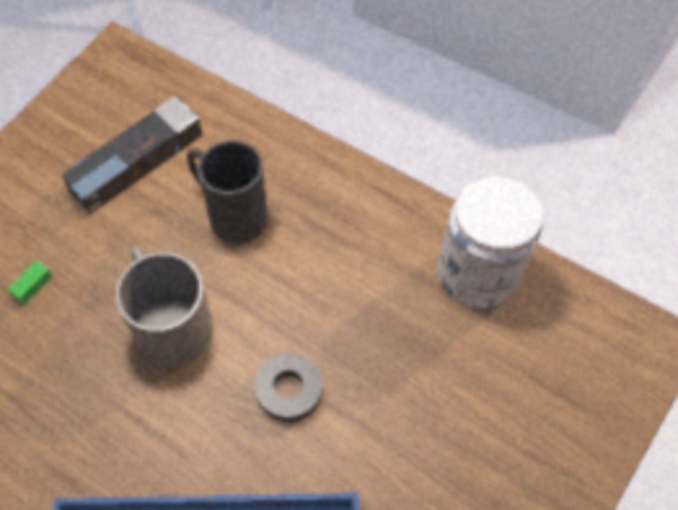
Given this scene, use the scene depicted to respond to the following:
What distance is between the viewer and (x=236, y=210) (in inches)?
35.07

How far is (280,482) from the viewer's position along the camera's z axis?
0.820m

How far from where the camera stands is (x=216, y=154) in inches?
35.49

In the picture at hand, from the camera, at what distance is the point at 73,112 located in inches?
41.17

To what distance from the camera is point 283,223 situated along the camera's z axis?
3.176ft

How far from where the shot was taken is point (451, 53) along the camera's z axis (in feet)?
7.515

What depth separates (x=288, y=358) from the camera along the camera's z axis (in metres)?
0.865

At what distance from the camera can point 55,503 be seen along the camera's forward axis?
77.7 centimetres

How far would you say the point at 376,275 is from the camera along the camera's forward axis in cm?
93.7
